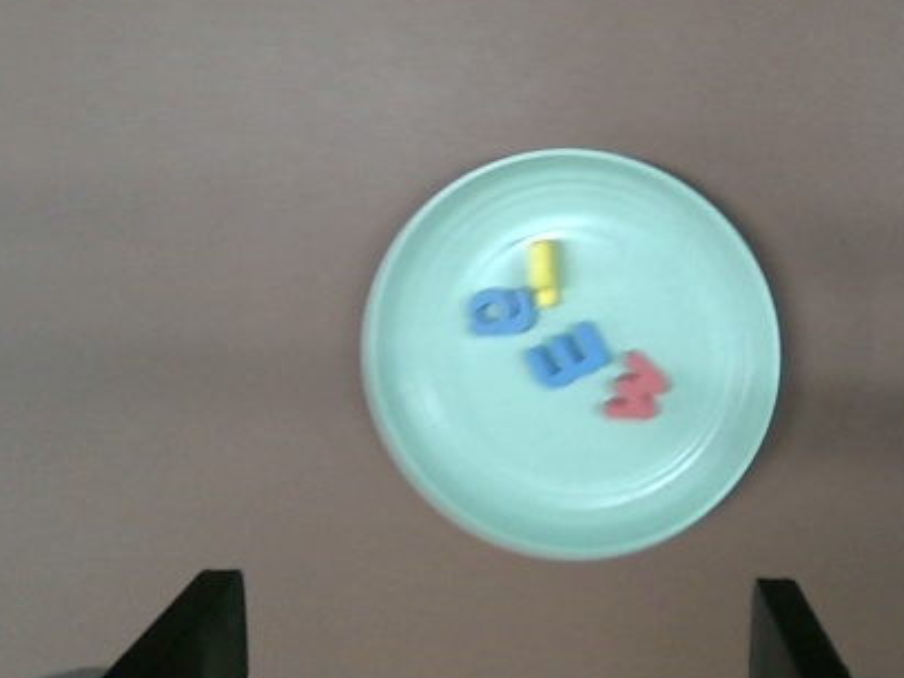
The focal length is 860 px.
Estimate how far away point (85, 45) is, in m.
0.449
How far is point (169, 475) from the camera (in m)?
0.482
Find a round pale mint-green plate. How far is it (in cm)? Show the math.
Location: (526, 461)
Opposite edges: (362, 354), (778, 354)
Size in pixels = 778 - 362 = 416 px
Real size ≈ 20.1 cm
Distance from the camera = focal length × real size / size in pixels = 860 × 20.1 / 416 = 41.6 cm
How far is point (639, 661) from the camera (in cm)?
46.0
